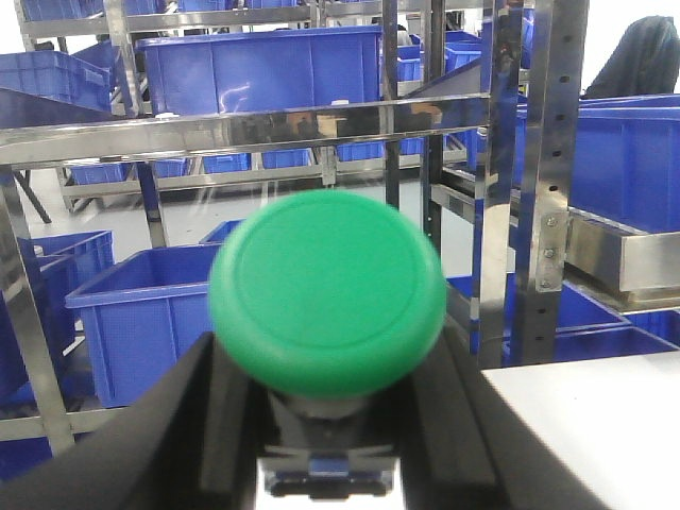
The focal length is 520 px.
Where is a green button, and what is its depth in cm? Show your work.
Position in the image: (329, 292)
Opposite edges: (209, 295), (444, 295)
Apparent size = 444 - 209 = 235 px
Physical size ≈ 3.7 cm
Depth = focal length · physical size / apparent size = 520 · 3.7 / 235 = 8.2 cm
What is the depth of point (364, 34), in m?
1.01
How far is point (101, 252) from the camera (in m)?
1.36
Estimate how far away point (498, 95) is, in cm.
65.6
